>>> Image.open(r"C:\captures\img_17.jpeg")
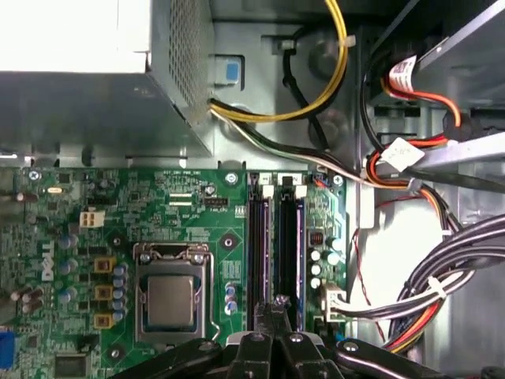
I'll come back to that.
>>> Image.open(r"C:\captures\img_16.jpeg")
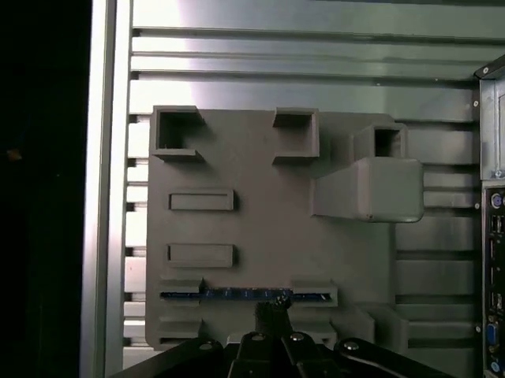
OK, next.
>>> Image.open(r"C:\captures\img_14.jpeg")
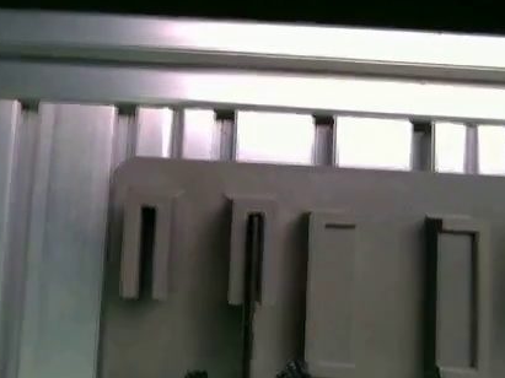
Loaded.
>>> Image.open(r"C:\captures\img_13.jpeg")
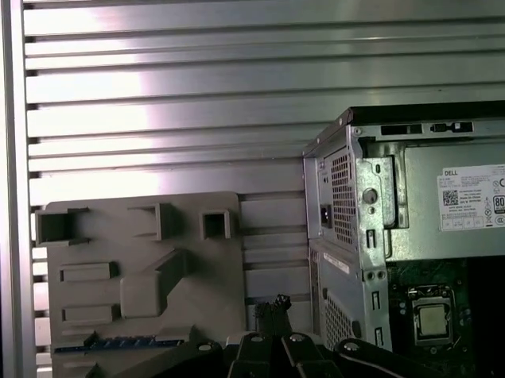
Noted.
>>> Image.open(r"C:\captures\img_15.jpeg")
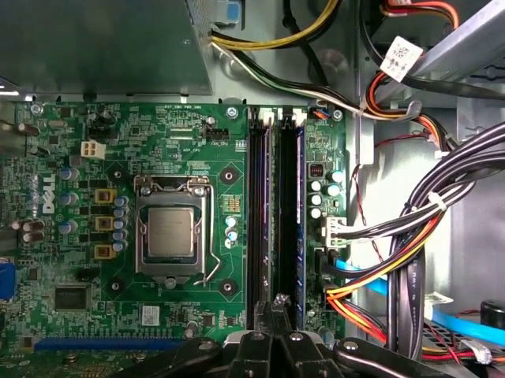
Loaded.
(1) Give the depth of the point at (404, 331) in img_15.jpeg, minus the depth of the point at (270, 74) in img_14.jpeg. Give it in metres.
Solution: -0.037
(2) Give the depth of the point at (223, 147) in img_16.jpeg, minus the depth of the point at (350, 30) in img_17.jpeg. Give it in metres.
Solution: 0.049
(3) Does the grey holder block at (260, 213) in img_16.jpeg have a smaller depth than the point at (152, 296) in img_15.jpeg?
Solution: no
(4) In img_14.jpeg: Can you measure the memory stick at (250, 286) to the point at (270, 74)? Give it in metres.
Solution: 0.084
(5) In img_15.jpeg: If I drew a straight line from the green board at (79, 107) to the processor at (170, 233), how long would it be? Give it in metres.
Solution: 0.105
